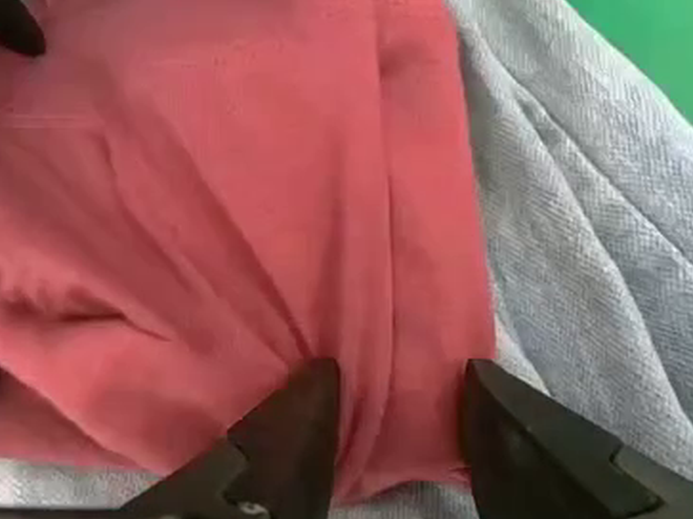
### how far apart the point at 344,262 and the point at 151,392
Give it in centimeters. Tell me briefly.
Straight-line distance, the point at 344,262 to the point at 151,392: 4.0 centimeters.

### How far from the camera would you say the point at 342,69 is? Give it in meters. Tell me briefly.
Seen from the camera, the point at 342,69 lies at a depth of 0.121 meters.

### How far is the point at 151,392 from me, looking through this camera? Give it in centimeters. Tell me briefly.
Relative to the camera, the point at 151,392 sits at a depth of 10.4 centimeters.

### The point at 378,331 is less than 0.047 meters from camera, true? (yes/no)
no

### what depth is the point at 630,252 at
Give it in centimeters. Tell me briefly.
The point at 630,252 appears at a camera distance of 11.5 centimeters.

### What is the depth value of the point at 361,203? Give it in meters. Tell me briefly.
The point at 361,203 sits 0.113 meters from the camera.

